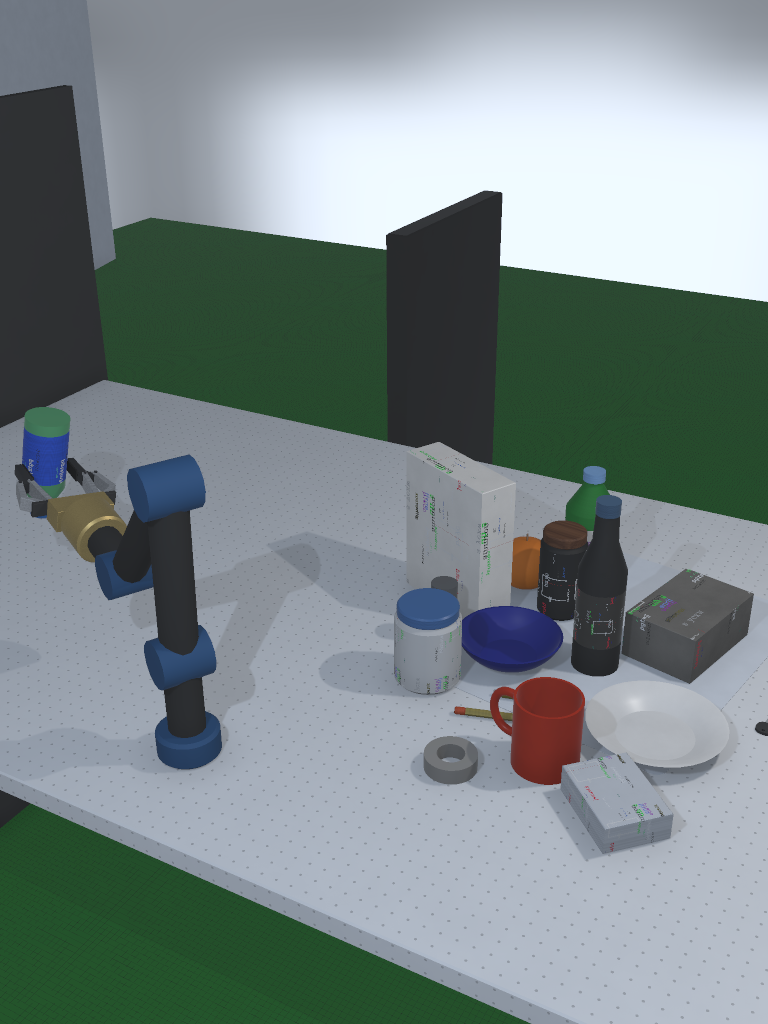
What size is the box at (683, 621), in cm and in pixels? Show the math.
Real size ≈ 14.0 cm
Edge pixels: (639, 602), (735, 644)
Size in the image = √((735 - 639)² + (644 - 602)²) = 105 px
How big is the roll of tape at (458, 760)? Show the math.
Real size ≈ 5.8 cm
Edge pixels: (424, 760), (477, 760)
Size in the image = 477 - 424 = 53 px
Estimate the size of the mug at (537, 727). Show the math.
Real size ≈ 11.5 cm
Edge pixels: (537, 678), (537, 783)
Size in the image = 783 - 678 = 105 px
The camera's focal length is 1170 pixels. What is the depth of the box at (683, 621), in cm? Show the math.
Distance = focal length · real size / size in the image = 1170 · 14.0 / 105 = 156.0 cm
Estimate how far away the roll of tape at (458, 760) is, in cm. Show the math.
Distance = focal length · real size / size in the image = 1170 · 5.8 / 53 = 128.0 cm
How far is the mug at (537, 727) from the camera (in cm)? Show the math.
Distance = focal length · real size / size in the image = 1170 · 11.5 / 105 = 128.1 cm
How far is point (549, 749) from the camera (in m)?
1.264
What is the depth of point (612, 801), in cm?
121.0
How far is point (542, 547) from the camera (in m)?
1.548
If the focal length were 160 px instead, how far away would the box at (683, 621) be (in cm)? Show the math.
Distance = focal length · real size / size in the image = 160 · 14.0 / 105 = 21.3 cm
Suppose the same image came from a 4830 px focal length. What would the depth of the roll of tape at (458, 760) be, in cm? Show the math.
Distance = focal length · real size / size in the image = 4830 · 5.8 / 53 = 528.6 cm
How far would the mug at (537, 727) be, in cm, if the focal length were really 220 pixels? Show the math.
Distance = focal length · real size / size in the image = 220 · 11.5 / 105 = 24.1 cm
